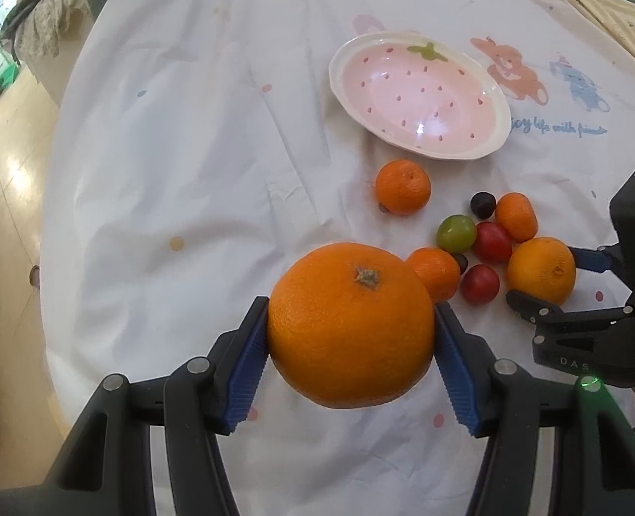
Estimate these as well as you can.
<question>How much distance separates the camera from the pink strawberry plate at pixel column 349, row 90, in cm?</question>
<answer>27.5 centimeters.</answer>
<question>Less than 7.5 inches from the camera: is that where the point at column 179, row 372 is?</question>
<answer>Yep.</answer>
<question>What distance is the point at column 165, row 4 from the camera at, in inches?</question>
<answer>9.9 inches.</answer>
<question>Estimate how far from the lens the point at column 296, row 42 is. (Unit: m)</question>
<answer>0.288 meters.</answer>
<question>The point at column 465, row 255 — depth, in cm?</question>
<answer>23.2 centimeters.</answer>
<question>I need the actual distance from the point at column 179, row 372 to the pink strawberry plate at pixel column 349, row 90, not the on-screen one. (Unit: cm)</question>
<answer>28.9 centimeters.</answer>
